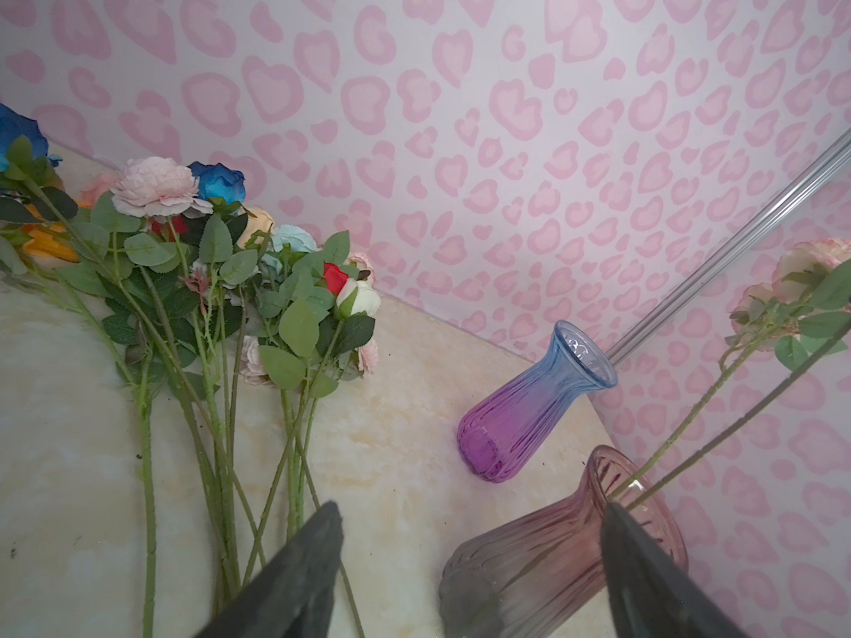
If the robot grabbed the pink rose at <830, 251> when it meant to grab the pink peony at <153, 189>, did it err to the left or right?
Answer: right
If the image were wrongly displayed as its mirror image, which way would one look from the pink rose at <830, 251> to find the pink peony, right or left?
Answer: right
